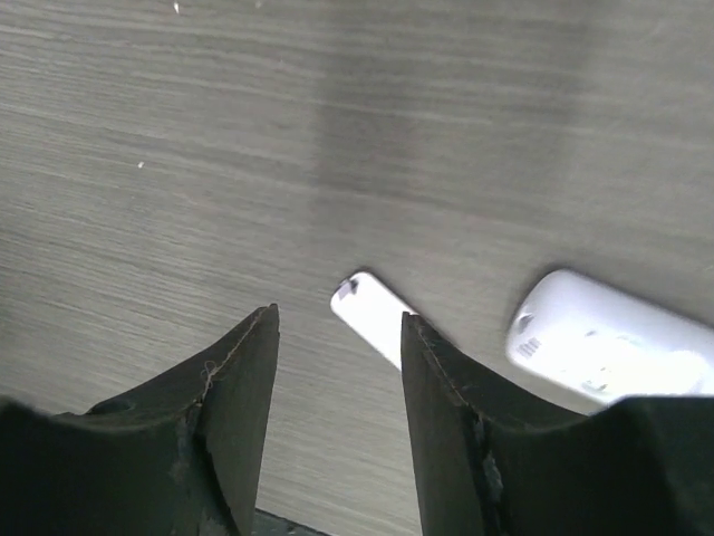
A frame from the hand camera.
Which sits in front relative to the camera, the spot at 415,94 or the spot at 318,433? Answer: the spot at 415,94
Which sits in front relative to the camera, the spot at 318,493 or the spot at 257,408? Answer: the spot at 257,408
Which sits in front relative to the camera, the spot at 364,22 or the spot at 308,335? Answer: the spot at 364,22
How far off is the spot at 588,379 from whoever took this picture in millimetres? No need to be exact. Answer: 188 millimetres
